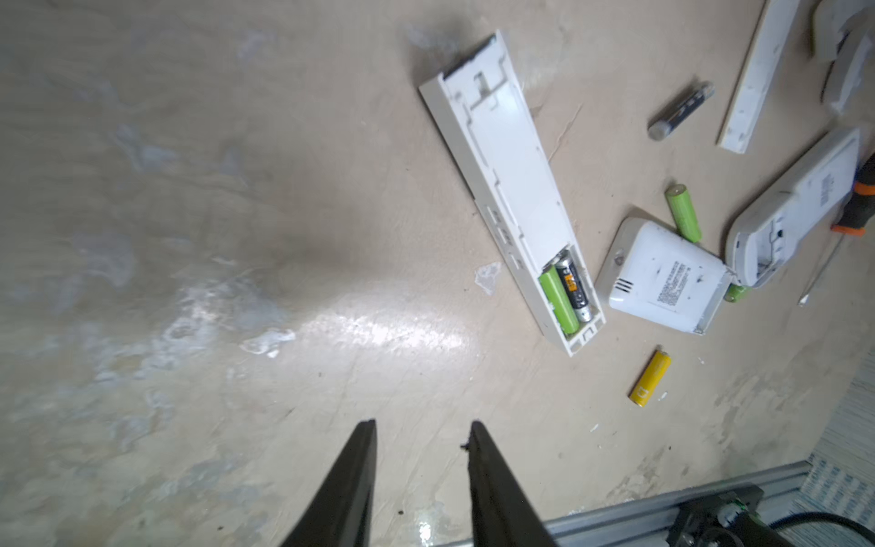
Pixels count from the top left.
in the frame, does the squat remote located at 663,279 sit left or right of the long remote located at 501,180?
right
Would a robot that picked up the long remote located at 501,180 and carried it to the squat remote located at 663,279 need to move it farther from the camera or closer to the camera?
farther
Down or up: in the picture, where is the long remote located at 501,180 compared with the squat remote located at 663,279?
up
